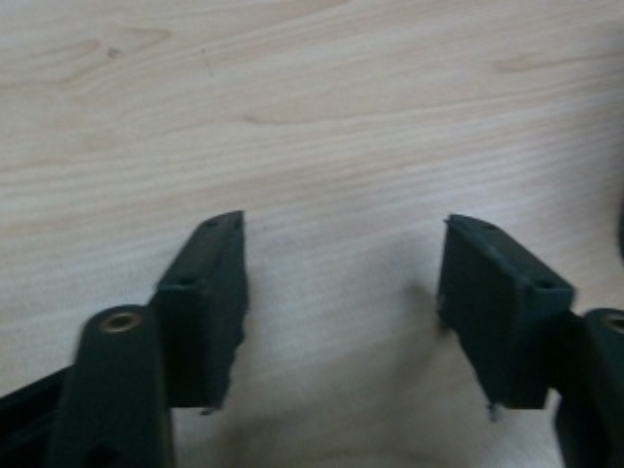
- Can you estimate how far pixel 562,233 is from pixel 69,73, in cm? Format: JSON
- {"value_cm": 16.3}
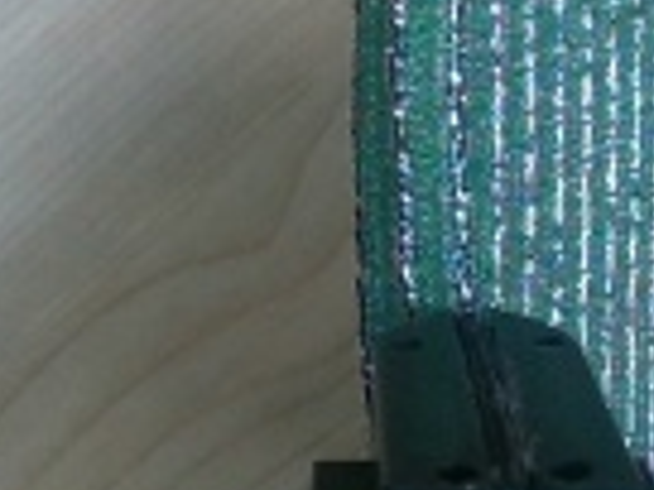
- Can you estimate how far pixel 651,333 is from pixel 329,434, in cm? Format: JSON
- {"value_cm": 7.1}
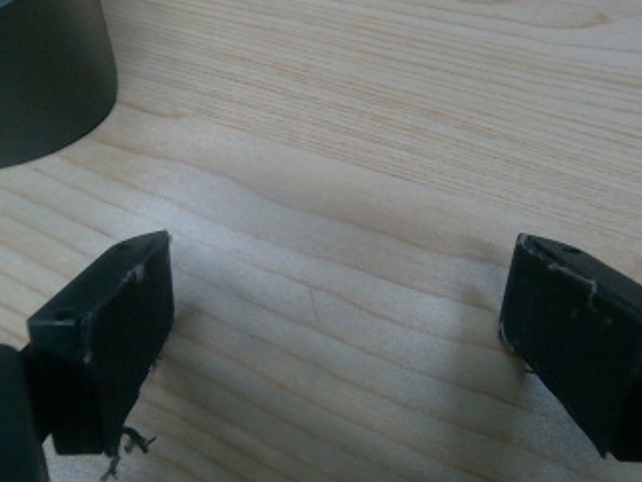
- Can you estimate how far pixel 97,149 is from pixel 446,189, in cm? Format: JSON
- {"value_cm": 13.5}
